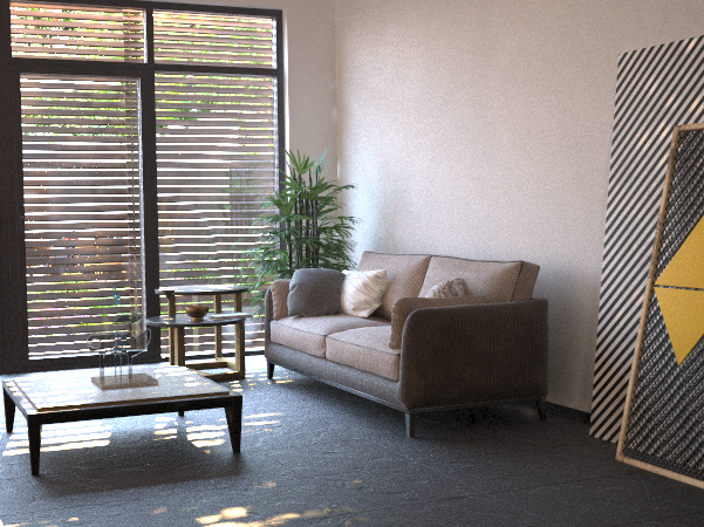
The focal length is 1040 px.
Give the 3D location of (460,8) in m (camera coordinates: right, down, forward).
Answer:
(0.73, -1.71, 6.96)

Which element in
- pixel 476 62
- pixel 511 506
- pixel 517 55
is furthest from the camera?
pixel 476 62

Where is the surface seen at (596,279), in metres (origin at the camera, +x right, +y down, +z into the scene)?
(1.35, 0.09, 5.75)

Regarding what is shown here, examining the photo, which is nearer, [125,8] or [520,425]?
[520,425]

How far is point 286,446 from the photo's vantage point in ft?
17.5

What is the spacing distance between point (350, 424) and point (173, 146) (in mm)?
3513

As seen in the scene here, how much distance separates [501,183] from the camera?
6581mm

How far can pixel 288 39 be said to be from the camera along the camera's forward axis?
8.67 meters

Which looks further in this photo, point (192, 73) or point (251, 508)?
point (192, 73)

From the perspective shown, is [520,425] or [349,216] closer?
[520,425]

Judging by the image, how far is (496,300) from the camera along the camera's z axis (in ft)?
19.3

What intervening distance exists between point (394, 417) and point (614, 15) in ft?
8.37

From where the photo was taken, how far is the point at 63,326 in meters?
8.17

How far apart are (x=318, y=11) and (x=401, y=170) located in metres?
1.84

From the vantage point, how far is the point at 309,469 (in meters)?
4.88

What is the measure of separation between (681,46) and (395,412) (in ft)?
8.60

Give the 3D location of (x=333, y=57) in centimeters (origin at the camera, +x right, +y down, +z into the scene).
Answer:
(-16, -175, 885)

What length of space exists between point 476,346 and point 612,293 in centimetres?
77

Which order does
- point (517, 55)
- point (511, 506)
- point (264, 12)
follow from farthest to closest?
point (264, 12) > point (517, 55) > point (511, 506)

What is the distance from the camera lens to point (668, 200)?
5016mm

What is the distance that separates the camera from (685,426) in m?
4.89

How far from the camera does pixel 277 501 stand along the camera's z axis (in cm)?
433

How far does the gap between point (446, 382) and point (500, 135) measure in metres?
1.83
